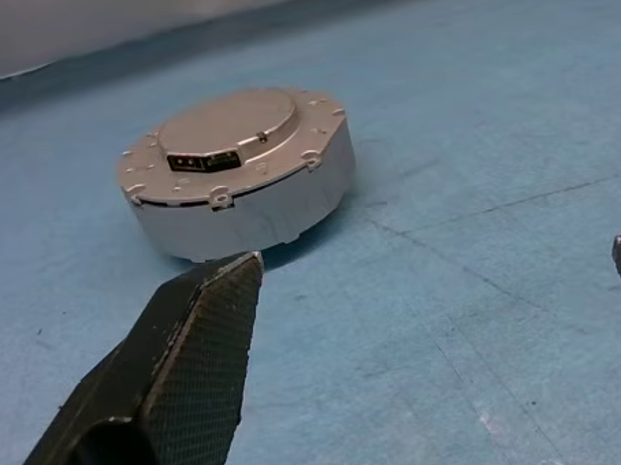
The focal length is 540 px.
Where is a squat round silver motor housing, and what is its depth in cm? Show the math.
Pixel: (252, 166)
Edges: (129, 204), (351, 142)
Apparent size = √((351 − 129)² + (204 − 142)²) = 230 px
Actual size ≈ 9.7 cm
Depth = focal length × actual size / apparent size = 540 × 9.7 / 230 = 22.8 cm
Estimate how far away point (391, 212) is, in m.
0.242
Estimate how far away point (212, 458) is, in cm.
7.7
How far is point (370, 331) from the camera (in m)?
0.192
